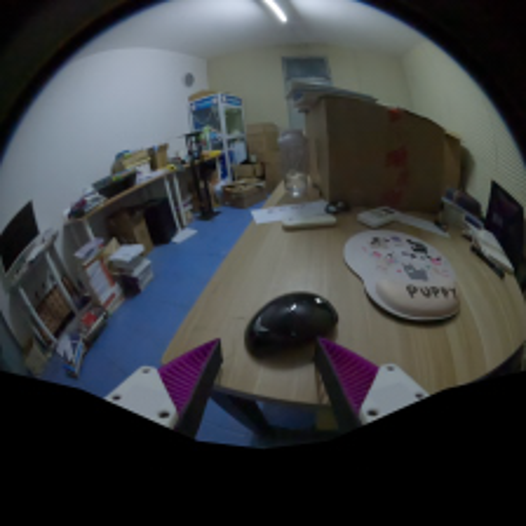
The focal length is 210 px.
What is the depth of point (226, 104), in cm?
267.1
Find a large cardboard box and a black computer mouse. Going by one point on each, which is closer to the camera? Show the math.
Large cardboard box: at (362, 153), depth ≈ 43.6 cm
Black computer mouse: at (285, 322), depth ≈ 20.3 cm
Compare the depths: 20.3 < 43.6
Closer: black computer mouse
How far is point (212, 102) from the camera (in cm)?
253.0
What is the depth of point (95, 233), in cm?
156.7
